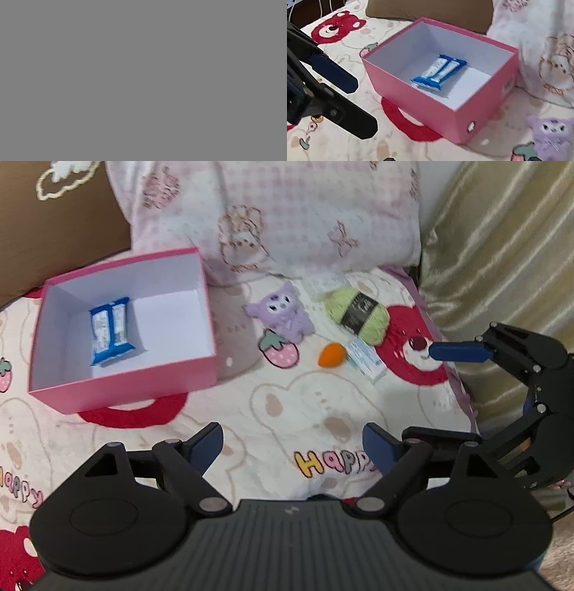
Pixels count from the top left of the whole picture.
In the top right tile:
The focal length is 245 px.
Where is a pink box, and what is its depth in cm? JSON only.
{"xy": [463, 105], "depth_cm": 39.1}
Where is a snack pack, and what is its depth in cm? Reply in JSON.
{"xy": [438, 73], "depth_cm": 57.8}
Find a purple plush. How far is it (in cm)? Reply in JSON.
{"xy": [553, 138], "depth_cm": 41.2}
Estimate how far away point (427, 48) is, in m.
0.676
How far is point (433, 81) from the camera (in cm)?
55.4
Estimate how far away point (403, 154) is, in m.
0.453
